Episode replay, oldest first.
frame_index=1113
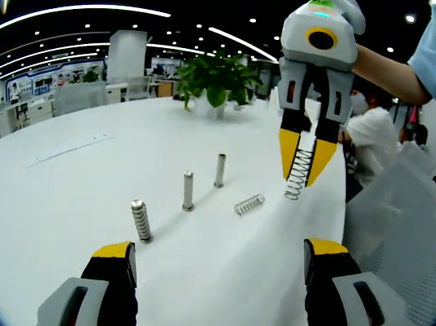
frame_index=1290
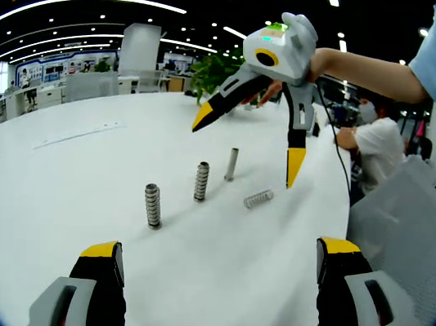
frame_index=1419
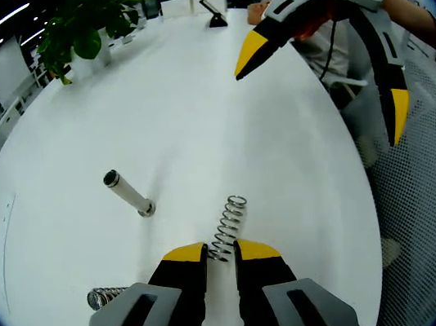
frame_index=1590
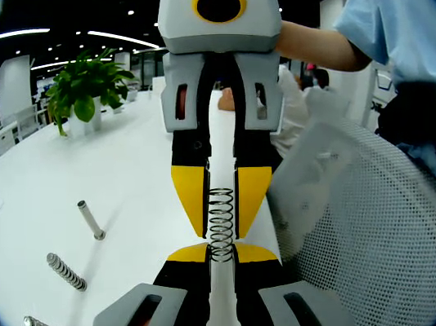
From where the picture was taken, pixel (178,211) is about 235 mm away.
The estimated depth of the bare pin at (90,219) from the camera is 156 mm.
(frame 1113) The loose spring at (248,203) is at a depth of 254 mm.
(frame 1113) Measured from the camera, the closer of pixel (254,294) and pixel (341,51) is pixel (341,51).
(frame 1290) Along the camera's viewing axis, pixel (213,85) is 655 mm out.
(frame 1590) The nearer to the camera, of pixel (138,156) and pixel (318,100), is pixel (138,156).
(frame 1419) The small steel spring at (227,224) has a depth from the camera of 133 mm.
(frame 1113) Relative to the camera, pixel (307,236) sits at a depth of 209 mm.
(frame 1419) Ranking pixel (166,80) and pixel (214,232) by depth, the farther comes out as pixel (166,80).
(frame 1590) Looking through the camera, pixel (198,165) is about 104 mm away.
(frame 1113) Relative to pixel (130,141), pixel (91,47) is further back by 3500 mm.
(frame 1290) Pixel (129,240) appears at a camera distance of 159 mm.
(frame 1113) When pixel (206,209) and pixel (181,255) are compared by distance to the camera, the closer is pixel (181,255).
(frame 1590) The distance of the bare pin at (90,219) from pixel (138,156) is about 230 mm.
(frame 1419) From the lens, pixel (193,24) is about 603 mm away.
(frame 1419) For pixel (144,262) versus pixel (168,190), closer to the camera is pixel (144,262).
